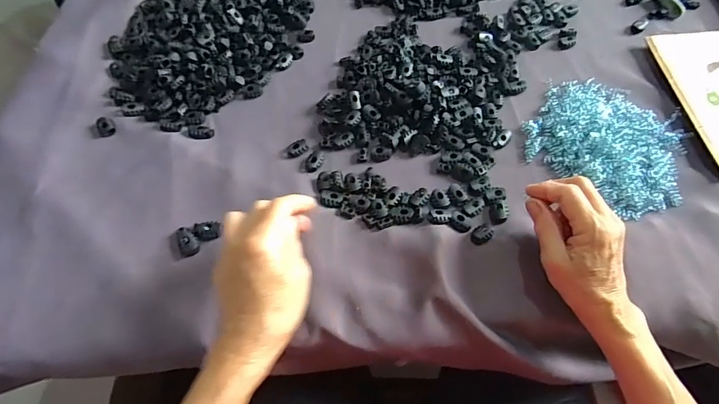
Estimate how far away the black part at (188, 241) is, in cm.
39.9
